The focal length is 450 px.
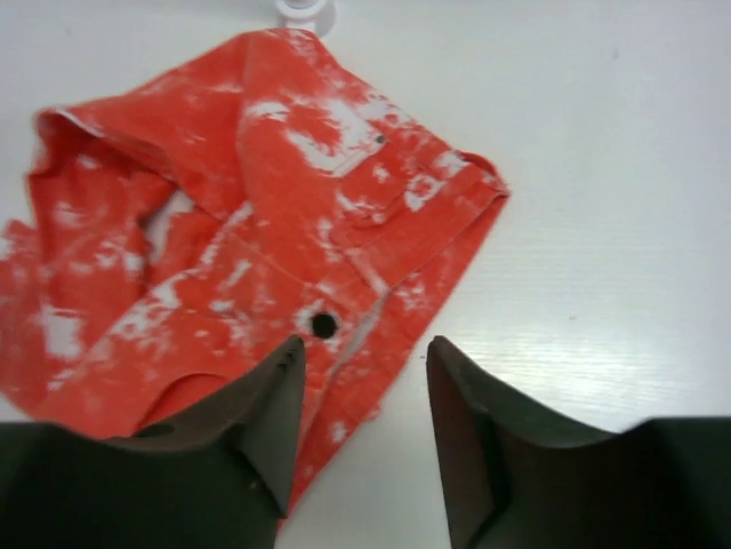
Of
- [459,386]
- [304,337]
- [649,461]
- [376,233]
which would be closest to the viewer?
[649,461]

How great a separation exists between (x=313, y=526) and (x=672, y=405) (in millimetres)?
271

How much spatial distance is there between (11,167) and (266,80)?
0.297m

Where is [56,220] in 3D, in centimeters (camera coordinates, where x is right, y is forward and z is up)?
(-29.1, 40.8, 5.0)

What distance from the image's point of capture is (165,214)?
402mm

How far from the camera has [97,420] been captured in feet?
1.003

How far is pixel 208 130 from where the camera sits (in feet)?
1.291

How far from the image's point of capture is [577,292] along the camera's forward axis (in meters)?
0.340

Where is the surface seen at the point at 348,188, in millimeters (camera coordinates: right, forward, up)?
(-17, 362, 69)

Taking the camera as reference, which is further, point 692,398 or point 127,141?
point 127,141

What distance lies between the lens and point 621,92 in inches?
14.90

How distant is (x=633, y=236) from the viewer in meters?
0.345

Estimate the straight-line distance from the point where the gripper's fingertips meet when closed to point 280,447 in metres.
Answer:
0.050

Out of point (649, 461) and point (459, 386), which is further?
point (459, 386)

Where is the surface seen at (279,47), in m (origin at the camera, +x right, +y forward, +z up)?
(-0.081, 0.394, 0.201)

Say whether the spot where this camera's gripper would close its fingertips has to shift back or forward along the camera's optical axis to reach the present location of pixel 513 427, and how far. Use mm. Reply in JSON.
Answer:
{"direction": "back", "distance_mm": 76}

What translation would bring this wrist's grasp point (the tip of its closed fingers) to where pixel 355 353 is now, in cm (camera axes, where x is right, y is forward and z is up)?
(-0.8, 17.6, -3.5)

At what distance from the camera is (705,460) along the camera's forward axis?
31mm

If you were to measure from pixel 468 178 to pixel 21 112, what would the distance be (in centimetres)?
47.9

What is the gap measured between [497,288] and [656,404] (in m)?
0.137

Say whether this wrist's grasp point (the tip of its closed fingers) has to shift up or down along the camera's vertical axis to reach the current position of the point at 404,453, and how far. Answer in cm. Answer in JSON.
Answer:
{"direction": "down", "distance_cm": 10.9}

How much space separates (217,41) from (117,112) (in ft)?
0.470

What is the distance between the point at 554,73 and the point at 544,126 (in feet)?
0.179

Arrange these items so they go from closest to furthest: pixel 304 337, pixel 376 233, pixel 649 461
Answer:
pixel 649 461
pixel 304 337
pixel 376 233

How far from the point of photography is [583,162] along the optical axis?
1.205 feet

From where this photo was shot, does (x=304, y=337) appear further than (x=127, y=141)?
No

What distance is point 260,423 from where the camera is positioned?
8.7 cm
